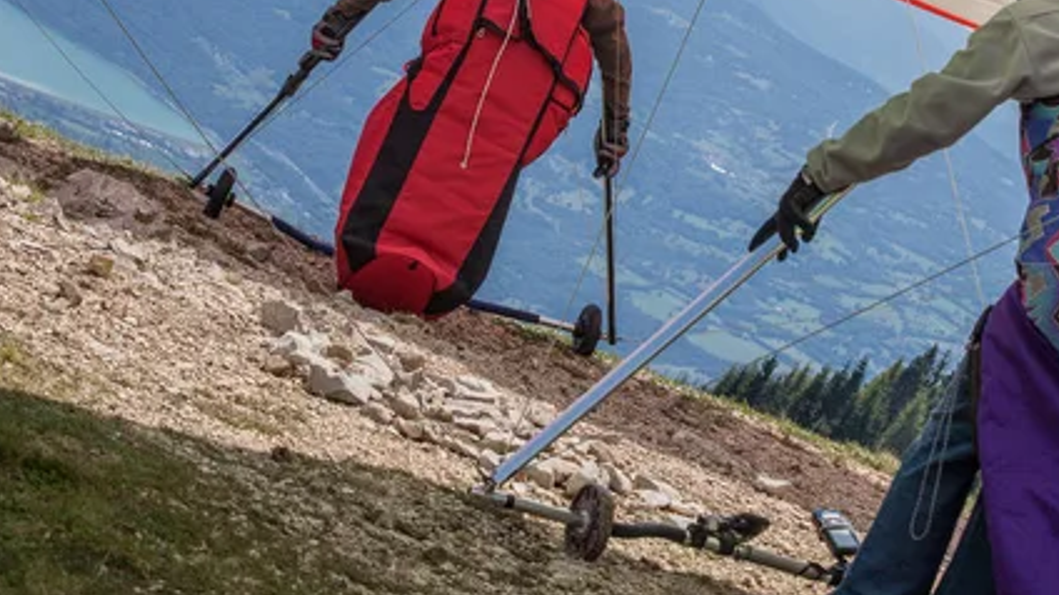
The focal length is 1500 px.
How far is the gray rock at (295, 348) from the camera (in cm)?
483.2
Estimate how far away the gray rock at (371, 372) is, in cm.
502.3
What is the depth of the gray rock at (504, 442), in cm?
492.2
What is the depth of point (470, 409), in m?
5.160
